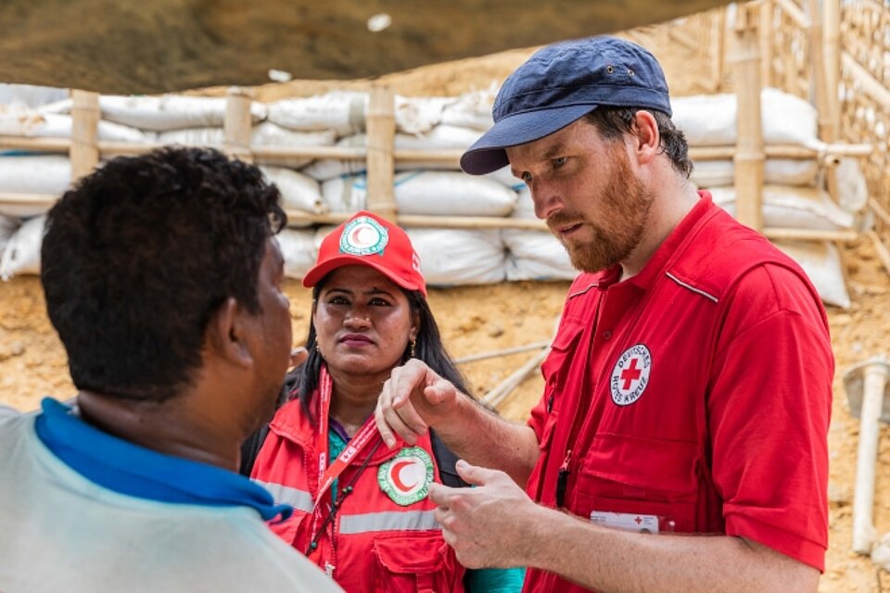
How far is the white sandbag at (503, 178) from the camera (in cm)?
646.1
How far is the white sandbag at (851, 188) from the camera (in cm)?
645.7
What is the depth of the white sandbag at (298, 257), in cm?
652.0
